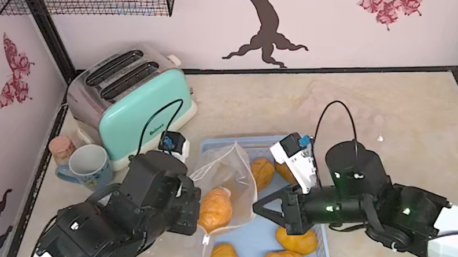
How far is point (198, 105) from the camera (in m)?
1.144
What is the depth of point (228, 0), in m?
1.094
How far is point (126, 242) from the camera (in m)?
0.470
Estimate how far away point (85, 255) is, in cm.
43.9
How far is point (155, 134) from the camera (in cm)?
102.9
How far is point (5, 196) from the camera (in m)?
0.959
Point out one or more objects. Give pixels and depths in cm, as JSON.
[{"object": "white blue ceramic mug", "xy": [88, 161], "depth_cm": 94.4}, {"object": "small pink cup", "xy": [62, 146], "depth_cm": 93.3}]
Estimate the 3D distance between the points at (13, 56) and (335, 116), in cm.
80.8
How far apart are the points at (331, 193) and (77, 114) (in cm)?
64.6
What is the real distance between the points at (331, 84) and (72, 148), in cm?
69.9
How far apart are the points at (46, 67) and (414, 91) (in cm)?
103.6
